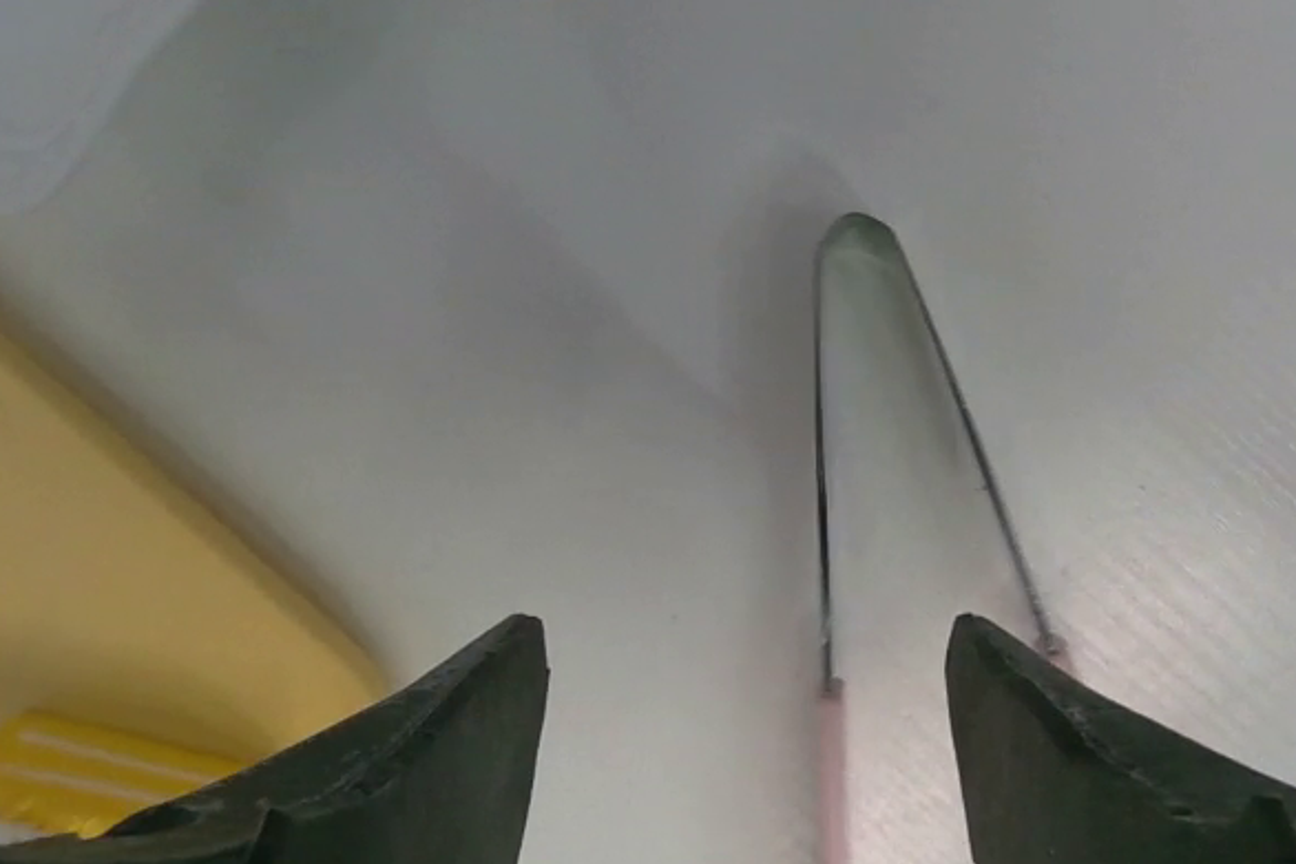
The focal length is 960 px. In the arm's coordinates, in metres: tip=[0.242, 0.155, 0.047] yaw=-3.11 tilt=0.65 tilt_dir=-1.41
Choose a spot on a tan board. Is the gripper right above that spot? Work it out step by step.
Tan board: pixel (36, 584)
Spot straight below the gripper: (769, 560)
Offset right in the image ~ -0.160 m
Offset up in the image ~ -0.011 m
Image right, in the arm's axes = (cos(yaw), sin(yaw)) = (cos(-3.11), sin(-3.11)) = (-1.000, -0.032)
Image up, in the arm's axes = (-sin(yaw), cos(yaw)) = (0.032, -1.000)
Move = offset right * image right + offset up * image up = -0.160 * (-1.000, -0.032) + (-0.011) * (0.032, -1.000) = (0.160, 0.016) m
New position = tip + move = (0.242, 0.155) + (0.160, 0.016) = (0.402, 0.171) m
Length of the move = sqrt(0.160**2 + 0.016**2) = 0.161 m
Lined up (within 0.02 m)? 0.161 >= 0.02, so no
